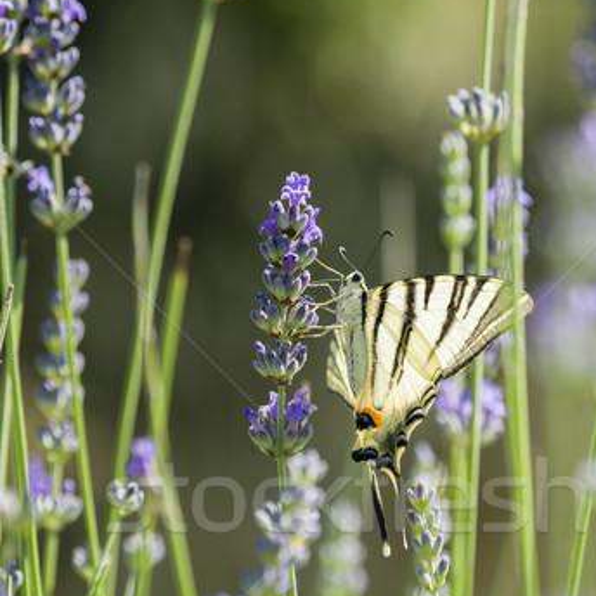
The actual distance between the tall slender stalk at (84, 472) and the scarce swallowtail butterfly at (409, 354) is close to 8 cm.
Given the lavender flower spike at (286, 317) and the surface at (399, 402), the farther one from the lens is the surface at (399, 402).
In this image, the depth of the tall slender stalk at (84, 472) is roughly 35 cm.
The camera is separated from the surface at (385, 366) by 41 cm.
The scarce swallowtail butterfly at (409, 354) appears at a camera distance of 39 cm.
